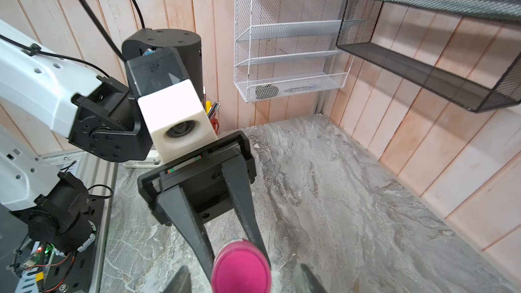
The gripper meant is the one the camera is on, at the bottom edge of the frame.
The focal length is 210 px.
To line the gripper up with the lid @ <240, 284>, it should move 0.3 cm left and 1.7 cm down.
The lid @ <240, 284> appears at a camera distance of 11.0 cm.
